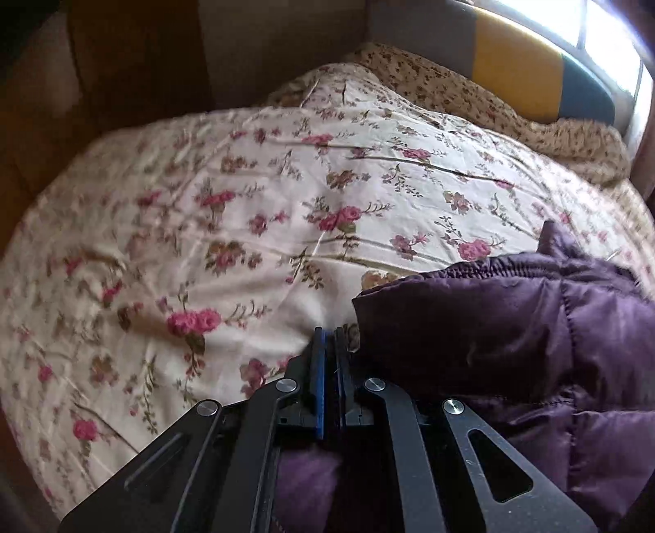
Tell me how far into the scene the spot at pixel (120,336) sits, measured from the camera. Answer: 12.1 cm
Estimate how far from the lens the spot at pixel (488,246) is. Answer: 15.5 cm
If I'm looking through this camera, how far away is the floral bedspread at pixel (246,205)? Answer: 17.6 cm
